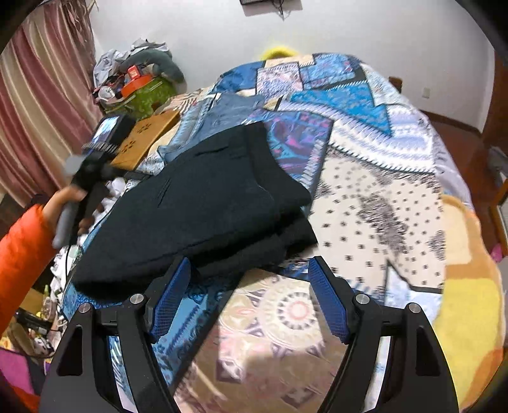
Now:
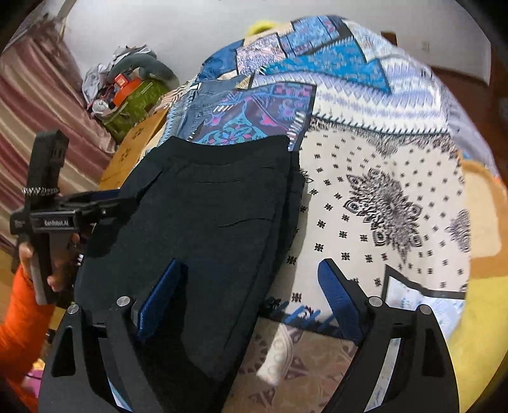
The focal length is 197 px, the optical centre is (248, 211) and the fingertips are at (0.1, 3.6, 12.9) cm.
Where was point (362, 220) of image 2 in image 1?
[369, 226]
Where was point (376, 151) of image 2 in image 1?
[376, 180]
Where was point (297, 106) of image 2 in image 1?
[317, 135]
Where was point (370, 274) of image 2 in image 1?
[374, 263]
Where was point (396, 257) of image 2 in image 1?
[391, 255]
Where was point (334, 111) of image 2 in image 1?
[346, 144]
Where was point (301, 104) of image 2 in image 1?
[320, 134]
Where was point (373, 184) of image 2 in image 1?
[374, 204]
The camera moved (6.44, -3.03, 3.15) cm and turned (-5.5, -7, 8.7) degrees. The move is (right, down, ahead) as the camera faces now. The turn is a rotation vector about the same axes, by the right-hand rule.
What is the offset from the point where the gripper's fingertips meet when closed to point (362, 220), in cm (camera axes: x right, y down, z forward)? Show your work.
In image 1: (369, 226)
Lens distortion: too large to triangulate
Depth by eye: about 14.0 cm
Right of the camera: about 9.2 cm
Down from the camera: about 0.8 cm
From the fingertips = (right, down, depth) - fingertips = (9.2, 0.8, 14.0) - (0.1, 3.6, 12.9) = (9.1, -2.8, 1.1) cm
If I closed now, would that point be between the fingertips? no
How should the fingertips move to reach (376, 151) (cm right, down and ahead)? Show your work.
In image 1: (376, 180)
Lens distortion: too large to triangulate
Depth by eye: about 20.2 cm
Right of the camera: about 16.2 cm
Down from the camera: about -7.6 cm
From the fingertips = (right, down, depth) - fingertips = (16.2, -7.6, 20.2) - (0.1, 3.6, 12.9) = (16.1, -11.2, 7.3) cm
If I closed now, would that point be between the fingertips? no
